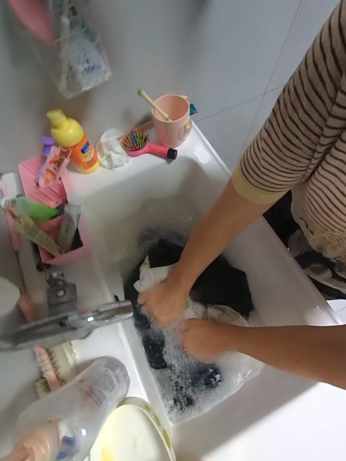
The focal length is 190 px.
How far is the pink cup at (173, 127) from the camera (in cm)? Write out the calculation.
Edges: (173, 94), (173, 148)
Actual size ≈ 13.3 cm
Apparent size = 148 − 94 = 54 px
Distance from the camera = focal length × actual size / apparent size = 190 × 13.3 / 54 = 46.8 cm
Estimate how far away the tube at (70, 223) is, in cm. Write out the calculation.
Edges: (76, 194), (64, 252)
Actual size ≈ 11.5 cm
Apparent size = √((76 − 64)² + (252 − 194)²) = 59 px
Distance from the camera = focal length × actual size / apparent size = 190 × 11.5 / 59 = 37.0 cm
